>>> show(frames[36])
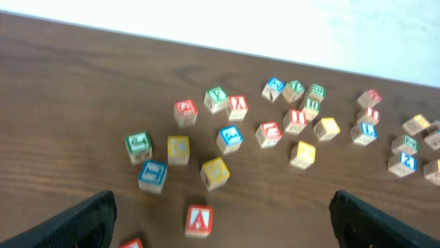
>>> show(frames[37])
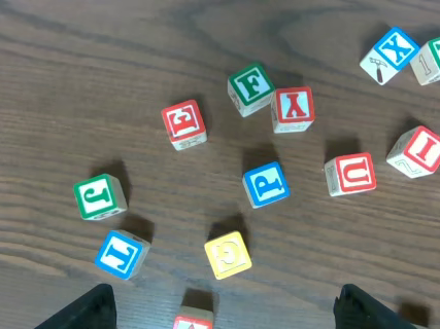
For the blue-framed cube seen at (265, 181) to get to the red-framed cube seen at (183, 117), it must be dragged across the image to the left.
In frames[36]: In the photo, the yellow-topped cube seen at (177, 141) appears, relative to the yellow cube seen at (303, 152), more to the left.
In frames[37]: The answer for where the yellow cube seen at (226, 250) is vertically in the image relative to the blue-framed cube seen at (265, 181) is down.
